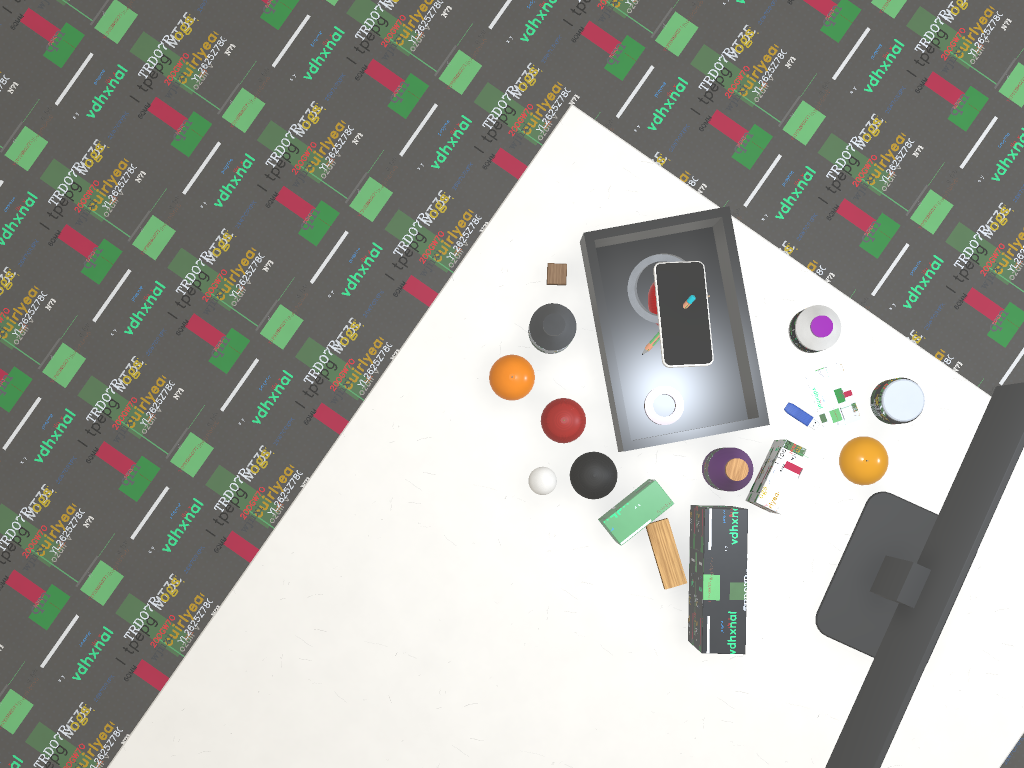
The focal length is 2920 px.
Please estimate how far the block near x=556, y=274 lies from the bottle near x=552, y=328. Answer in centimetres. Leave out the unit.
20
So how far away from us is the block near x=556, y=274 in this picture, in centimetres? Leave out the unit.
408
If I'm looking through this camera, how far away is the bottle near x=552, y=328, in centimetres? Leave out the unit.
390
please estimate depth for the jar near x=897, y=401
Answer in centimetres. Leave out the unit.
399
